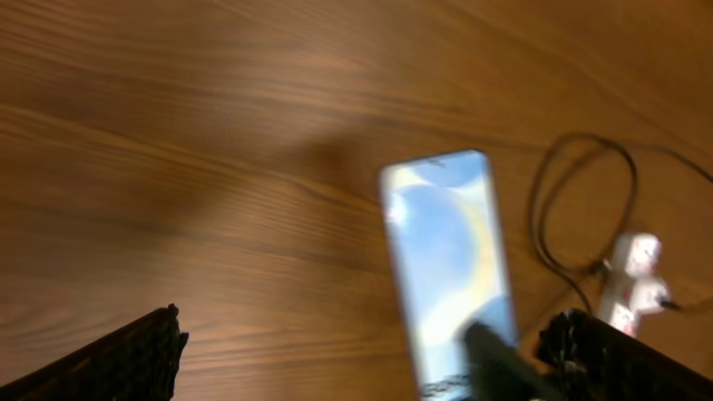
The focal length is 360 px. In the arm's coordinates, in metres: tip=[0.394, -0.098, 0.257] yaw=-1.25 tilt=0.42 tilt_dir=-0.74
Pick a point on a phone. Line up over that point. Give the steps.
Phone: at (437, 188)
Spot straight below the gripper: (250, 168)
Gap right in the image ≈ 0.096 m
Gap up in the image ≈ 0.008 m, after correcting for the viewing angle (in raw pixels, the point is below the landing spot)
Image right, in the arm's axes = (cos(yaw), sin(yaw)) = (cos(-1.25), sin(-1.25)) = (0.315, -0.949)
Image up, in the arm's axes = (-sin(yaw), cos(yaw)) = (0.949, 0.315)
Move = gap right × image right + gap up × image up = 0.096 × (0.315, -0.949) + 0.008 × (0.949, 0.315) = (0.038, -0.089) m
New position = tip + move = (0.394, -0.098) + (0.038, -0.089) = (0.432, -0.187) m
Distance to move = √(0.038² + (-0.089)²) = 0.097 m
Already lined up (within 0.02 m)? 0.097 ≥ 0.02, so no
